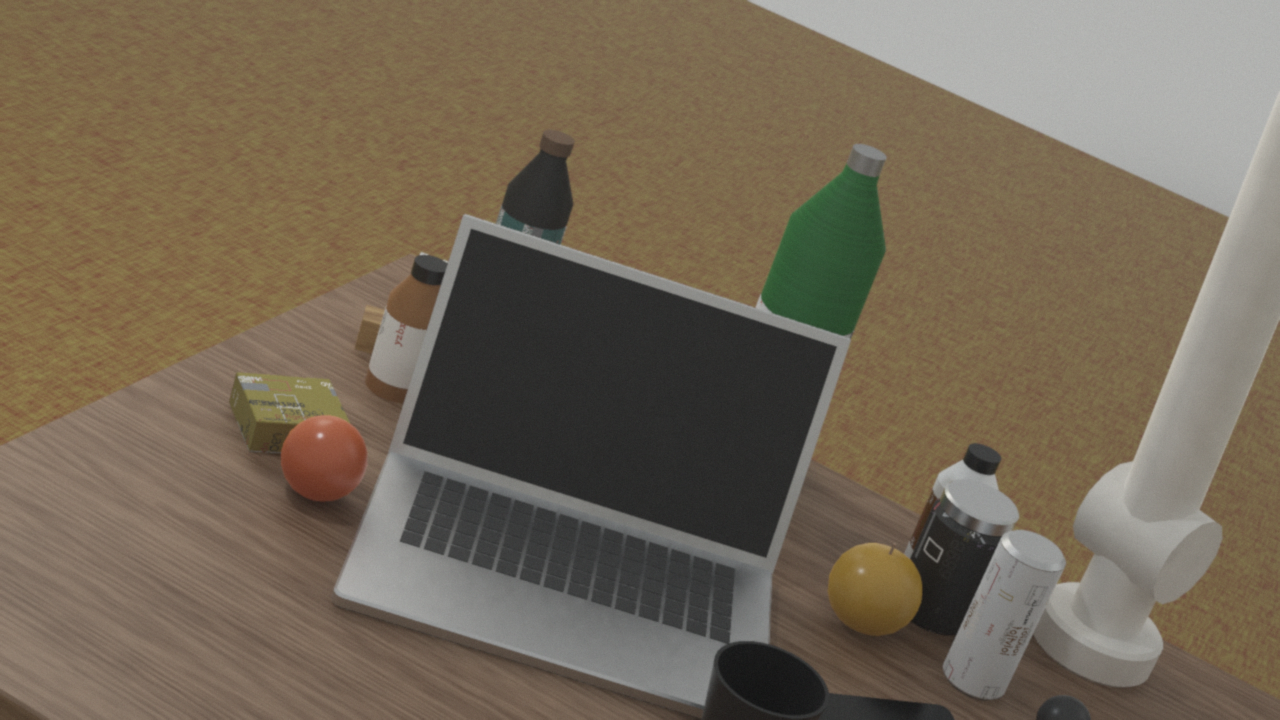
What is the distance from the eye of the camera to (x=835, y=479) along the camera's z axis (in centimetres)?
191.1

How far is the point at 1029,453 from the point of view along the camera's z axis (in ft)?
13.754

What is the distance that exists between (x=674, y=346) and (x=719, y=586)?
7.72 inches

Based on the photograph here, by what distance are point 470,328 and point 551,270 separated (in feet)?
0.263

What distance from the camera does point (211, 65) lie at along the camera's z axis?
4654mm

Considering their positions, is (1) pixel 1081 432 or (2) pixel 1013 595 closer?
(2) pixel 1013 595

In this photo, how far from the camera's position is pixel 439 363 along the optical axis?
1680mm

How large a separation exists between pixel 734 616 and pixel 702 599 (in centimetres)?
2.8

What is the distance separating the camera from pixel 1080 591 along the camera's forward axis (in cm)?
175.0

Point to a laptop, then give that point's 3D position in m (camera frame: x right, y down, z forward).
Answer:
(591,469), at (-0.039, 0.089, 1.693)

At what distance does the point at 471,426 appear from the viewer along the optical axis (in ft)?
5.531

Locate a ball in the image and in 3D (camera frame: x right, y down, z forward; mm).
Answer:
[324, 458], at (-238, 74, 1572)

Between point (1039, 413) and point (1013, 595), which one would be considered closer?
point (1013, 595)

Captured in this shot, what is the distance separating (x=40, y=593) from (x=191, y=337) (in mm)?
2188

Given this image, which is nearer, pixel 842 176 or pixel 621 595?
pixel 621 595

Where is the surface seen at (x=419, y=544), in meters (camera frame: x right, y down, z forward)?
(-0.167, 0.140, 1.578)

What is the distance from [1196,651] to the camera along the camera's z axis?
12.077ft

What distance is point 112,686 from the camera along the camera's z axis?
52.94 inches

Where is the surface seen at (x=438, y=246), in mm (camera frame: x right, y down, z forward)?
(-405, -228, 4186)
